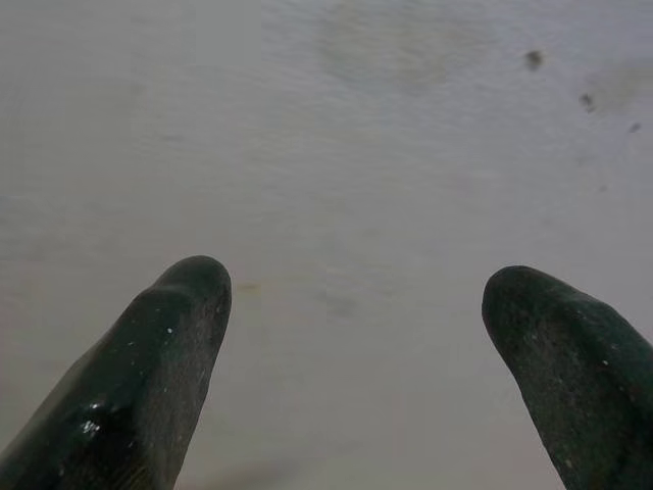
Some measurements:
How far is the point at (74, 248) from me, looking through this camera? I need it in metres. 0.286 m.
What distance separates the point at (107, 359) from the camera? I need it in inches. 2.4 in.
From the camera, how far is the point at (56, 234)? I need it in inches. 11.1 in.
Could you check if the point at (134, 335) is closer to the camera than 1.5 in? No.
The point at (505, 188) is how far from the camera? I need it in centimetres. 22.7 cm.
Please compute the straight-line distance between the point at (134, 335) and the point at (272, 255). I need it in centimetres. 20.6 cm.
